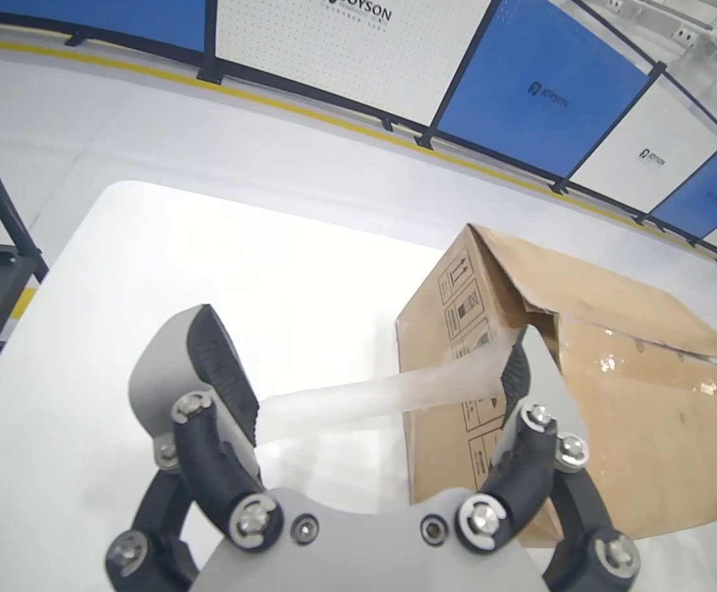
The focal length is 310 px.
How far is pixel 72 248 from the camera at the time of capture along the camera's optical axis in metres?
0.314

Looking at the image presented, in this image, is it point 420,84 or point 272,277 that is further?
point 420,84

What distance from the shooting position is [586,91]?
2.194 meters

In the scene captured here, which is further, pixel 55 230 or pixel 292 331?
pixel 55 230

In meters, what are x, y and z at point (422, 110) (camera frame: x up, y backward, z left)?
(1.340, -2.247, -0.459)

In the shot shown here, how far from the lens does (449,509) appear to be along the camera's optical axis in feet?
0.190

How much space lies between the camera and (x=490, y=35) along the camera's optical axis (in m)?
1.884

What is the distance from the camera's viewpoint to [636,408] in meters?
0.173

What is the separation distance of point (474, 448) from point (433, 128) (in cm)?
259.9

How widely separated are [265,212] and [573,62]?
2729mm

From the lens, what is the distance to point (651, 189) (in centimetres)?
302.7

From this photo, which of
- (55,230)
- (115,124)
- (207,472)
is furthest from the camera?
(115,124)

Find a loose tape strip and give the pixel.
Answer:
[369,394]

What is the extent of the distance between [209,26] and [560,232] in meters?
2.689

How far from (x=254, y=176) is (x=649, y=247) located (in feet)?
12.543

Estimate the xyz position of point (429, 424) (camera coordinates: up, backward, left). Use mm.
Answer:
(-115, -266, -63)

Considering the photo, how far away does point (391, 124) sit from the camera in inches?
93.36

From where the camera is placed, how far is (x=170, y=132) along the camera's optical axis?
1.495m
